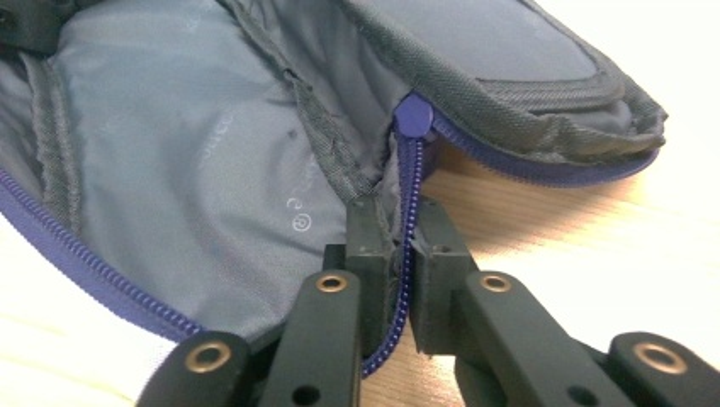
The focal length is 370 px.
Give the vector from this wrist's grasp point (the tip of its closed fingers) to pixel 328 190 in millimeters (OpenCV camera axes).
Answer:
(-20, -11, 20)

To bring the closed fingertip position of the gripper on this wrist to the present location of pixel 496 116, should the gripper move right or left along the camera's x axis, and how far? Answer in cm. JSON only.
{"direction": "right", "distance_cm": 2.6}

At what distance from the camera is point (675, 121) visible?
0.482 ft

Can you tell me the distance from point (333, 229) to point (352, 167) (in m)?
0.031

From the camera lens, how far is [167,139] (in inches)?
5.78

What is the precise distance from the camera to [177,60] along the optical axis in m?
0.168

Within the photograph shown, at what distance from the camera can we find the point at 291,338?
0.183 ft

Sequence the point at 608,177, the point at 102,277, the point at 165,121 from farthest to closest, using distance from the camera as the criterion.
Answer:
the point at 165,121 > the point at 608,177 > the point at 102,277

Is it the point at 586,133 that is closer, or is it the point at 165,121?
the point at 586,133

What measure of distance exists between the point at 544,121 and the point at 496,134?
0.012 metres

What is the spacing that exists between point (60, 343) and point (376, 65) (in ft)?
0.437

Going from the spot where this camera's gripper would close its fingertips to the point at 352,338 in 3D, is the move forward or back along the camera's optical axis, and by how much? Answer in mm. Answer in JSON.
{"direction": "back", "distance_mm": 57}

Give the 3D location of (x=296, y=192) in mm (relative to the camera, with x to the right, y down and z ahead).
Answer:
(-23, -4, 133)

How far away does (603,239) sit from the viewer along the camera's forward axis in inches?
4.92

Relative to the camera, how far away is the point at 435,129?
87 mm

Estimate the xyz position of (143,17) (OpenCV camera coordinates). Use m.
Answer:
(-0.107, -0.092, 0.181)

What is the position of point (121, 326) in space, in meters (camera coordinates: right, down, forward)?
(-0.078, 0.040, 0.119)

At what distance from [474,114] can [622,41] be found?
12.9cm

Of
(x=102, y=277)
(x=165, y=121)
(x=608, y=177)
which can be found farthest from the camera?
(x=165, y=121)

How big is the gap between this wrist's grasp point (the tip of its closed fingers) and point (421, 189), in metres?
0.032

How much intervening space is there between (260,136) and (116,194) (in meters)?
0.056

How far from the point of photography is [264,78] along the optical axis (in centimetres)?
16.0

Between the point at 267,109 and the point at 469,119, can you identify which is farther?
the point at 267,109

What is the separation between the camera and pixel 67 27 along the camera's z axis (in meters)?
0.178

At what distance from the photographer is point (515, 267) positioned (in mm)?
122

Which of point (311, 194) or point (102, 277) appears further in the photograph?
point (311, 194)

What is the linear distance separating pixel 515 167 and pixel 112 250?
12.5 centimetres
